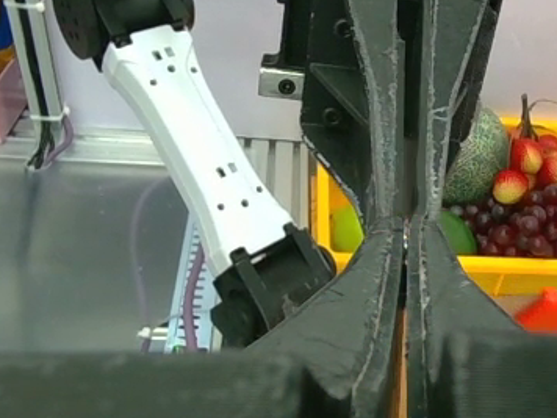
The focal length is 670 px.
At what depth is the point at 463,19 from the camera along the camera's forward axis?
175 millimetres

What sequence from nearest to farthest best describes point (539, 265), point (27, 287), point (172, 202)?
point (539, 265)
point (27, 287)
point (172, 202)

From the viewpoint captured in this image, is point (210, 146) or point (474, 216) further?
point (474, 216)

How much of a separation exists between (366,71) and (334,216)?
0.538 m

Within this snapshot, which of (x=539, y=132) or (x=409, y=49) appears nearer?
(x=409, y=49)

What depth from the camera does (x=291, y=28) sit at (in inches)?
8.94

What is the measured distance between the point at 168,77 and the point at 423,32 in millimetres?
374

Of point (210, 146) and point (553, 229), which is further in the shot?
point (553, 229)

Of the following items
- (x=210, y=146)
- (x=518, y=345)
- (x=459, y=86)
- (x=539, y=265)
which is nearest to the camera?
(x=518, y=345)

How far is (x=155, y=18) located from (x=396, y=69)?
40.0 centimetres

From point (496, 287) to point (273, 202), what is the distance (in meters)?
0.273

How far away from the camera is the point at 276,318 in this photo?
50.1 cm

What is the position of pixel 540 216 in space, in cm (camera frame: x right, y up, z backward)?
(26.5, -0.9, -64.9)

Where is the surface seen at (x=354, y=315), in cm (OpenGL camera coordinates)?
(1.1, -1.4, -9.2)

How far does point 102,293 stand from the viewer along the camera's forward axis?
67.7 centimetres

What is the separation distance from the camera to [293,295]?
1.684ft

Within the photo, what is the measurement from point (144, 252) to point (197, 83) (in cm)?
23.5

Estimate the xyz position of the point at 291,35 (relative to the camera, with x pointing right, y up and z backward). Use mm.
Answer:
(5, 59, -228)

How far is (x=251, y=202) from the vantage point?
0.529 metres

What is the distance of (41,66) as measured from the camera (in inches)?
30.01

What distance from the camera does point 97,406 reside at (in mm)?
36

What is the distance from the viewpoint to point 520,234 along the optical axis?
652 millimetres

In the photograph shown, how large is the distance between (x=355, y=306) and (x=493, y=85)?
749mm
